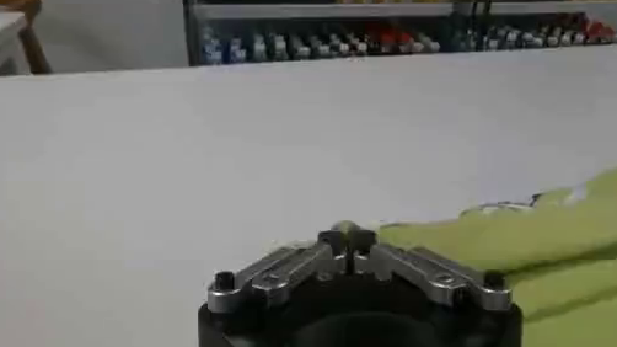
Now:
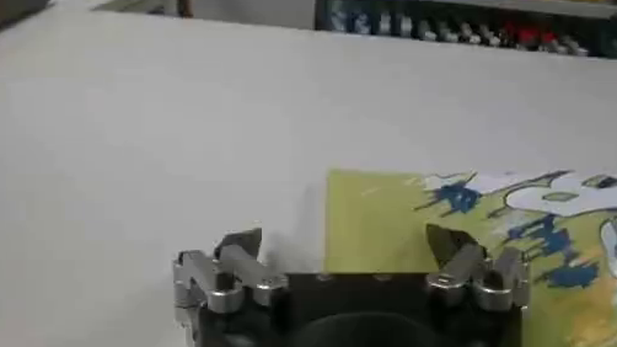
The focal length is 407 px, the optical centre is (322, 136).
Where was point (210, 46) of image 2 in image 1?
[86, 100]
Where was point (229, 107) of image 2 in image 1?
[123, 162]
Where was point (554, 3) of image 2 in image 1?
[404, 7]
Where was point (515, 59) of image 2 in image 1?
[382, 65]
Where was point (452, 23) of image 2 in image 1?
[322, 36]
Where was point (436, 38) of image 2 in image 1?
[310, 52]
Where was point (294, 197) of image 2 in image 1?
[213, 237]
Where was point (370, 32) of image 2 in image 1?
[246, 56]
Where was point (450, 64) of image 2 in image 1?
[328, 79]
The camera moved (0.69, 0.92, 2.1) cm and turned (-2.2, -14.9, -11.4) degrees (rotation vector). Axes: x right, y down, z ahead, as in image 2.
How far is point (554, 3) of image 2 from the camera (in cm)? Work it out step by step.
In image 1: (404, 7)
Lens distortion: small
Corrected for the turn = (404, 7) rotated by (2.2, 14.9, 11.4) degrees = (554, 8)
Shift in y = 8 − 3 = 5 px, too small to triangulate
Depth by eye ≈ 121.7 cm
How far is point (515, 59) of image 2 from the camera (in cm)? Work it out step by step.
In image 1: (382, 65)
Lens distortion: small
Corrected for the turn = (382, 65) rotated by (2.2, 14.9, 11.4) degrees = (514, 68)
Shift in y = 68 − 59 = 9 px, too small to triangulate
Depth by eye ≈ 54.8 cm
